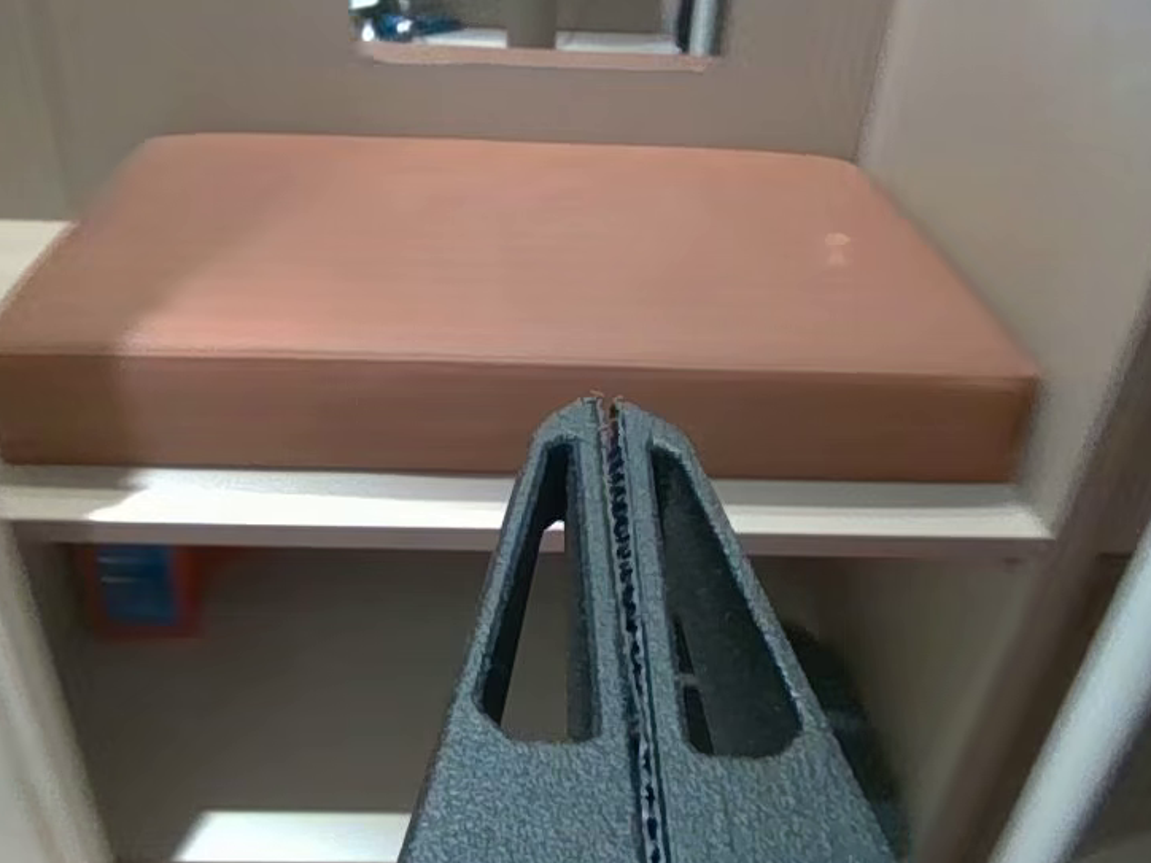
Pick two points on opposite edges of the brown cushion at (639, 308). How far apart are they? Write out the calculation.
Actual size ≈ 67.5 cm
Opposite edges: (9, 296), (991, 315)
Size in the image = sqrt((991 - 9)^2 + (315 - 296)^2) = 982 px
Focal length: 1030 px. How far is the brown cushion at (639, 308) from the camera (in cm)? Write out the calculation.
Depth = focal length * actual size / size in the image = 1030 * 67.5 / 982 = 70.8 cm
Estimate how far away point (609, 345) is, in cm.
65.2
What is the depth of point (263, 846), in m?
0.855
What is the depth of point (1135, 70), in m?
0.574
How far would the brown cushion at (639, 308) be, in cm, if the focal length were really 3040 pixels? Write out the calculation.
Depth = focal length * actual size / size in the image = 3040 * 67.5 / 982 = 209.0 cm
